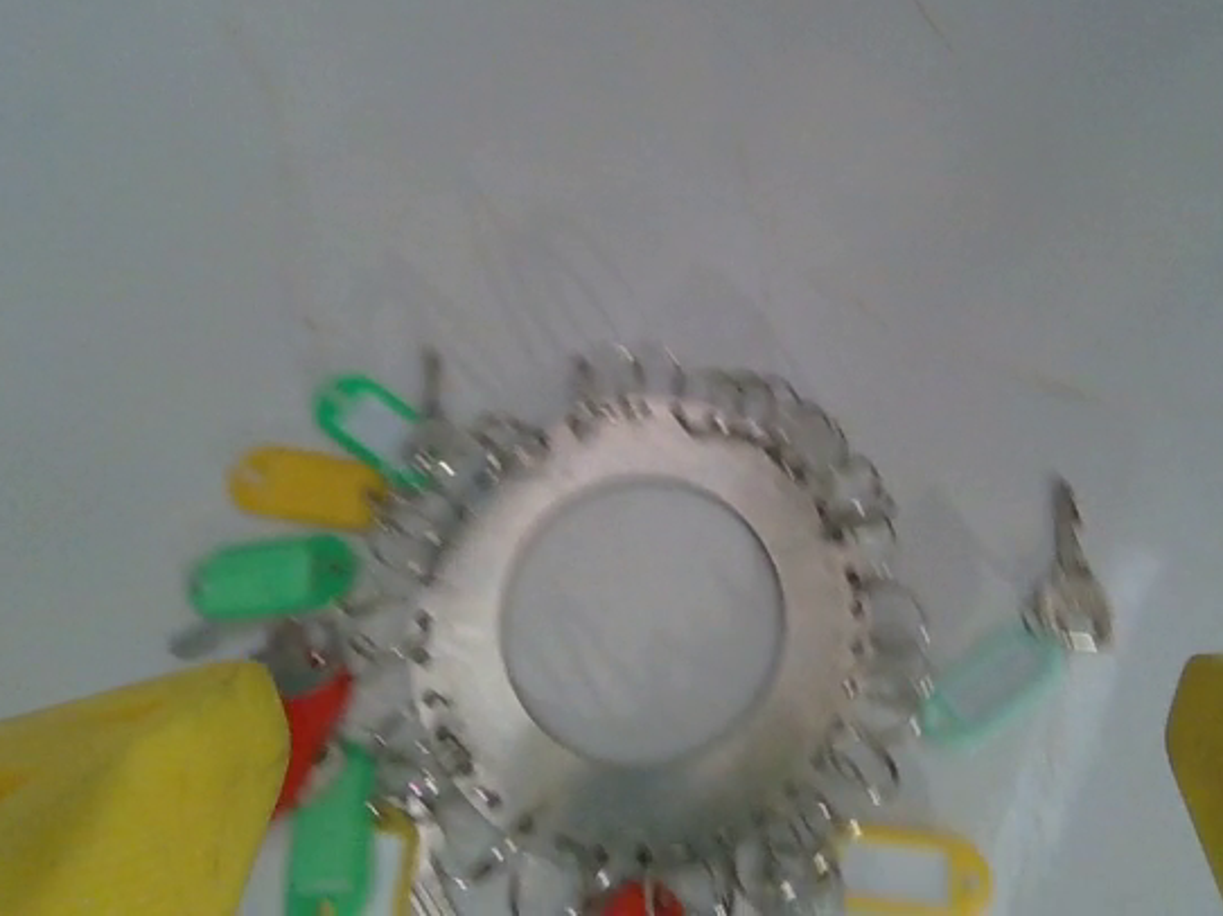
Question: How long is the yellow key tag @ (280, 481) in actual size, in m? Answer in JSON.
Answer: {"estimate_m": 0.046}

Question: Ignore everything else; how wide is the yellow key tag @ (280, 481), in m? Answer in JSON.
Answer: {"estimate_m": 0.022}

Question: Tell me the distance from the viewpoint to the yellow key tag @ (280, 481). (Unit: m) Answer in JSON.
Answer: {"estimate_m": 0.274}

